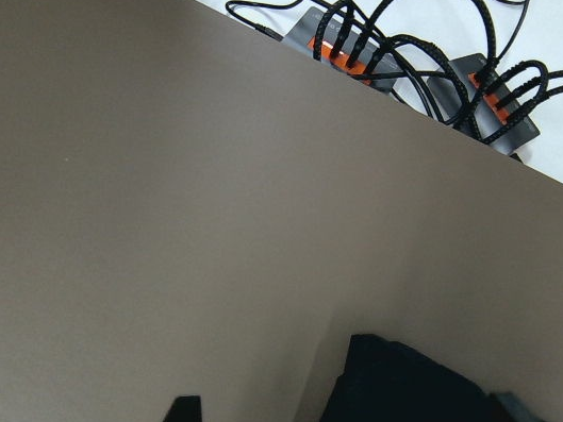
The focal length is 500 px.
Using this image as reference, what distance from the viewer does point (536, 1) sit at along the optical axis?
51.4 centimetres

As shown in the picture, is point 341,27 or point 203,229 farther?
point 341,27

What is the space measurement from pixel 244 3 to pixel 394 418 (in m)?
0.342

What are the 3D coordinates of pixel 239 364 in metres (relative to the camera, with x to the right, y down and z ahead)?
(-0.022, 0.082, 0.263)

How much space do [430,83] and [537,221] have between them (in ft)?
0.501

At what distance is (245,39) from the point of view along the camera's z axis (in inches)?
13.24

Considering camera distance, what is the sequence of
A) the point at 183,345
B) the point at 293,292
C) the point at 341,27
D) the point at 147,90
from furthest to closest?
the point at 341,27, the point at 147,90, the point at 293,292, the point at 183,345

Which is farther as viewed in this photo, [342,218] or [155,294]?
[342,218]

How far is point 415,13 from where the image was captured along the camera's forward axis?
47.1cm

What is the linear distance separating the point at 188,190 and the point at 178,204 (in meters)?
0.011

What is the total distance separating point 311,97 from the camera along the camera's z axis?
336 millimetres

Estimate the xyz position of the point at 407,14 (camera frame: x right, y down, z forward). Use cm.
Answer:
(11.8, -18.6, 46.8)

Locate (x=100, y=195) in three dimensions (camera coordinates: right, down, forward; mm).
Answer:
(-102, -9, 285)

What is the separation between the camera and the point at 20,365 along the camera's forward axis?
242 millimetres

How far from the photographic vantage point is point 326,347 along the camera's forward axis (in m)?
0.277

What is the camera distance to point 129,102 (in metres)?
0.308

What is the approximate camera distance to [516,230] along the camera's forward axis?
1.106 feet

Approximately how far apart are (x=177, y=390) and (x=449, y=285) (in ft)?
0.578

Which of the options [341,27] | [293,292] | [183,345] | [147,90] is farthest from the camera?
[341,27]

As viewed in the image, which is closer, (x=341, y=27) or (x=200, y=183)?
(x=200, y=183)

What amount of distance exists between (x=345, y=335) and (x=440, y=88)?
24.9cm

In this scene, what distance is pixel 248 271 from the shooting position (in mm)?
285

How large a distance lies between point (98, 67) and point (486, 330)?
0.290 metres
